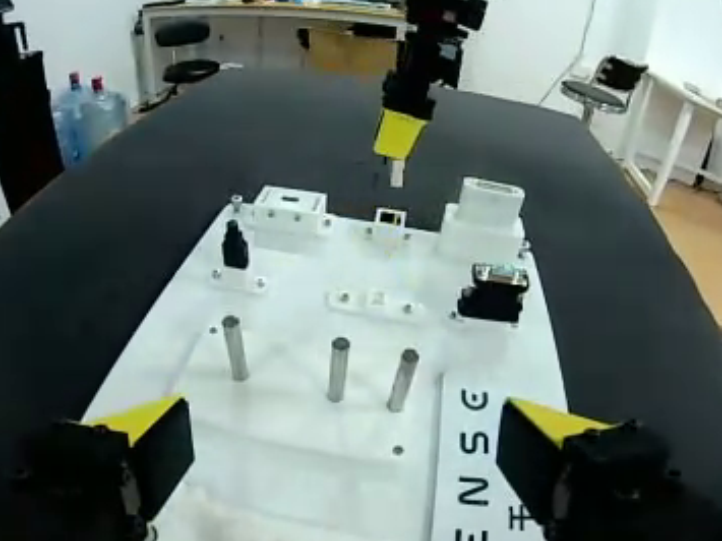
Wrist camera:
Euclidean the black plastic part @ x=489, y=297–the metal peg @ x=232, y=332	5.8 in.
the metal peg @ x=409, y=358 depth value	7.0 in.
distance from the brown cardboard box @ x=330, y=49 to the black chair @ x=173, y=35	39.0 in.
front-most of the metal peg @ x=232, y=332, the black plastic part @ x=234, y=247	The metal peg.
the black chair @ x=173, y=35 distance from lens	77.6 in.
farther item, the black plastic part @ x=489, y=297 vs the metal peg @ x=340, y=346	The black plastic part.
